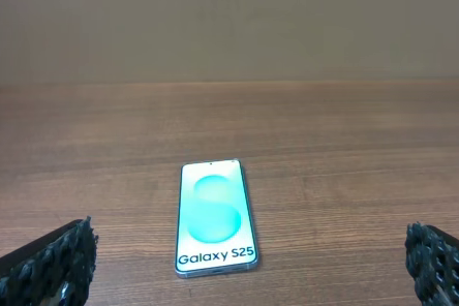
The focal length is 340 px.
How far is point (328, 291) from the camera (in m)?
0.264
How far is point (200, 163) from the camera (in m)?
0.390
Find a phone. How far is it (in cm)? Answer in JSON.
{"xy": [217, 245], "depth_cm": 29.0}
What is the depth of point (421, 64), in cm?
63.8
